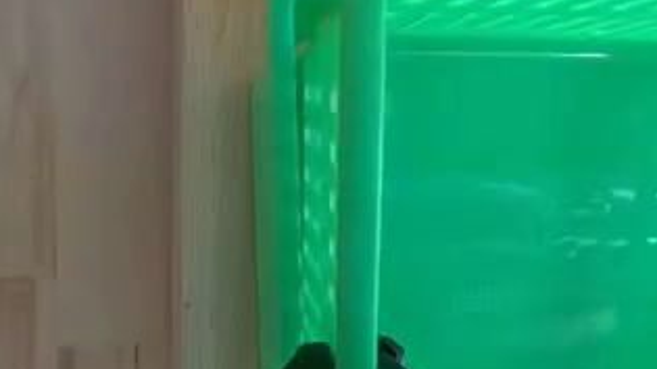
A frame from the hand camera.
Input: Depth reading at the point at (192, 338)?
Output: approximately 21.6 centimetres
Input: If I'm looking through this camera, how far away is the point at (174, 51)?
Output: approximately 21.1 centimetres
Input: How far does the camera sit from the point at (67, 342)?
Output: approximately 19.9 centimetres
